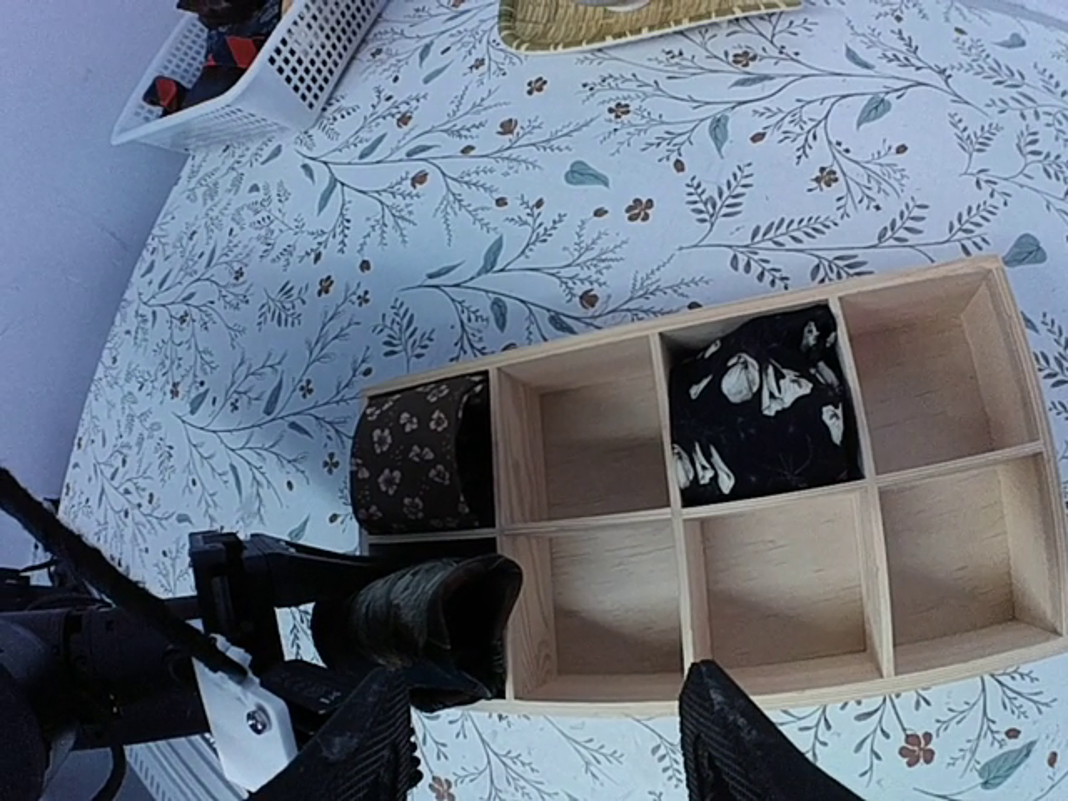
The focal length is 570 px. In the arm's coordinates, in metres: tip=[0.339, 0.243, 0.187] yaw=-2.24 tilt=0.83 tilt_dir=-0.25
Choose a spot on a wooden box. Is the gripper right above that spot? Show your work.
Wooden box: pixel (906, 576)
Going straight down, the gripper lands at: (676, 621)
Offset right in the picture: about 0.099 m
Offset up in the picture: about 0.004 m
Picture right, in the arm's axes = (cos(yaw), sin(yaw)) = (cos(-2.24), sin(-2.24)) = (-0.620, -0.784)
Picture up, in the arm's axes = (-sin(yaw), cos(yaw)) = (0.784, -0.620)
Move = offset right * picture right + offset up * picture up = 0.099 * (-0.620, -0.784) + 0.004 * (0.784, -0.620) = (-0.058, -0.080) m
New position = tip + move = (0.339, 0.243) + (-0.058, -0.080) = (0.281, 0.163) m
Distance to move = sqrt((-0.058)^2 + (-0.080)^2) = 0.099 m
Lined up (within 0.02 m)? 0.099 >= 0.02, so no
